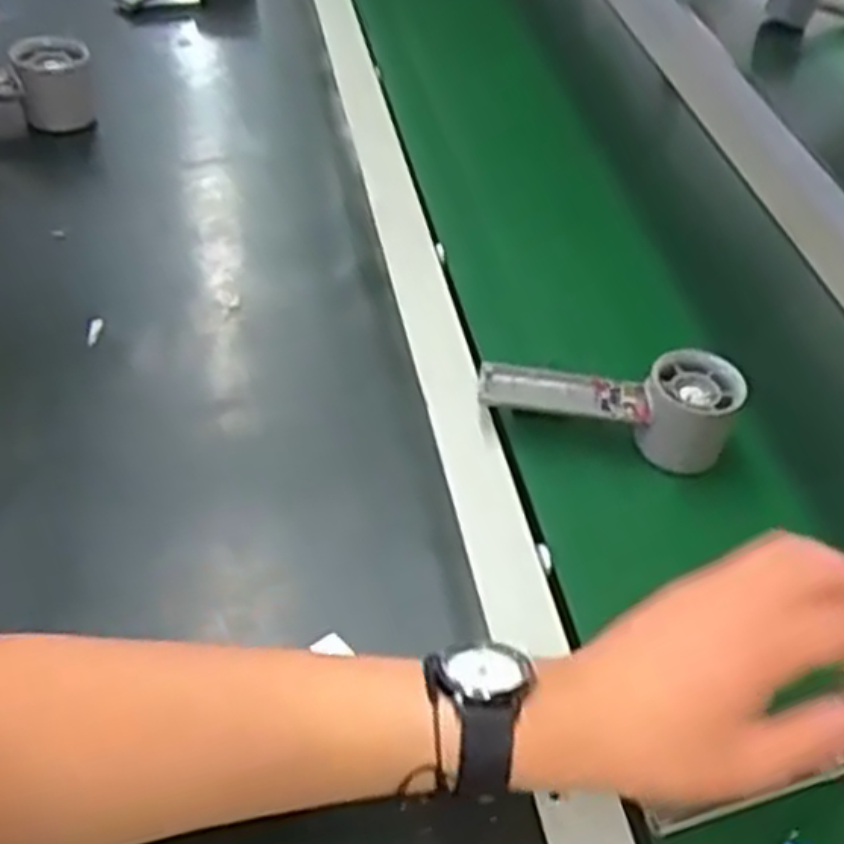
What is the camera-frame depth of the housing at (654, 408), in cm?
65.2
